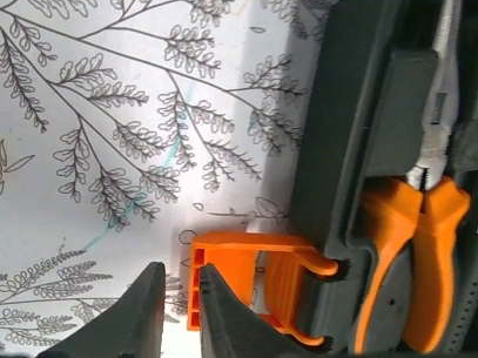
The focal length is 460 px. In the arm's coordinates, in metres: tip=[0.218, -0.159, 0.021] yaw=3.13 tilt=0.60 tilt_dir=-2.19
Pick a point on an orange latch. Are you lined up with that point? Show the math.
Orange latch: pixel (233, 251)
Where the gripper would land, going straight down: (166, 255)
Gap right in the image ≈ 0.022 m
Gap up in the image ≈ 0.000 m
Image right, in the arm's axes = (cos(yaw), sin(yaw)) = (cos(3.13), sin(3.13)) = (-1.000, 0.012)
Image up, in the arm's axes = (-sin(yaw), cos(yaw)) = (-0.012, -1.000)
Move = gap right × image right + gap up × image up = 0.022 × (-1.000, 0.012) + 0.000 × (-0.012, -1.000) = (-0.022, 0.000) m
Target = tip + move = (0.218, -0.159) + (-0.022, 0.000) = (0.196, -0.159) m
Length of the move = √((-0.022)² + 0.000²) = 0.022 m
Lined up (within 0.02 m)? 0.022 ≥ 0.02, so no
